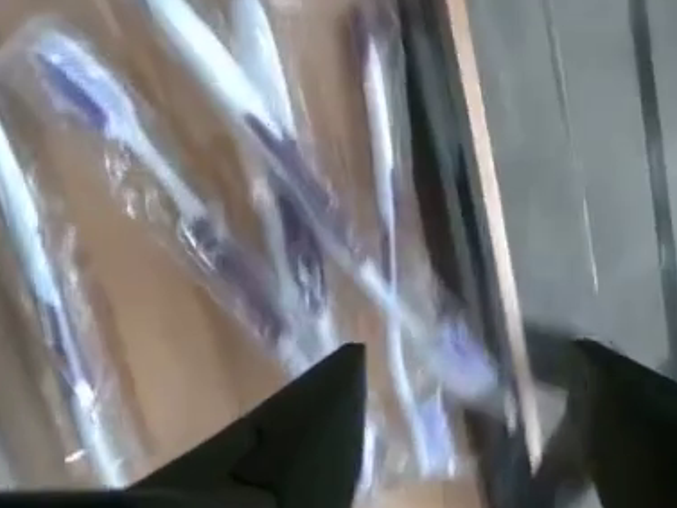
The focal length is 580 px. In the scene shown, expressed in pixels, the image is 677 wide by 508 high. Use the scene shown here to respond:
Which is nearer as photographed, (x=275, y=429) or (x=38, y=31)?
(x=275, y=429)

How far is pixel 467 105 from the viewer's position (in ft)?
0.719

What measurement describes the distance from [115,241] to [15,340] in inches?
1.52

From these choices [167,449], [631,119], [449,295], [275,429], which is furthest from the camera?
[631,119]

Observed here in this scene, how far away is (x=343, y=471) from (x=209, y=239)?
0.372ft

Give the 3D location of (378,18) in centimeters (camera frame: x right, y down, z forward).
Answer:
(1.4, -8.3, 20.6)

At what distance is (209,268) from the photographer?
189 mm

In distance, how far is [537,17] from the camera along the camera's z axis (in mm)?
1360

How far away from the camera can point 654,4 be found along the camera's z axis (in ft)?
5.024

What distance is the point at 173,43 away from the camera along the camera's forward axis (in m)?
0.177

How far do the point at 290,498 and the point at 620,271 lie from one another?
1.686 metres

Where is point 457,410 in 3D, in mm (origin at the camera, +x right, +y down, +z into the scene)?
(46, 60, 220)

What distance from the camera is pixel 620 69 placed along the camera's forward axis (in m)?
1.497

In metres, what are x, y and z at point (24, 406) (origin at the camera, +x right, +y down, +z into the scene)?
(-0.089, 0.044, 0.180)

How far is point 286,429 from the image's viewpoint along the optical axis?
7.1 centimetres

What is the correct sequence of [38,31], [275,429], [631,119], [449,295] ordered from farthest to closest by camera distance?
[631,119] → [449,295] → [38,31] → [275,429]

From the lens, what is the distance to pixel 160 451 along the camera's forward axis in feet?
0.618

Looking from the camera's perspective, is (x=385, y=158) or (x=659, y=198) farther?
(x=659, y=198)

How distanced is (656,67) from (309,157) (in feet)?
5.627

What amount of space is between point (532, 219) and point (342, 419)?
1407mm

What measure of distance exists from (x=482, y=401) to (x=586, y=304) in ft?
4.655

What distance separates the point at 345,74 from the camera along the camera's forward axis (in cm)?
20.0

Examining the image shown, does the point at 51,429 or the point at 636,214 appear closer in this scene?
the point at 51,429
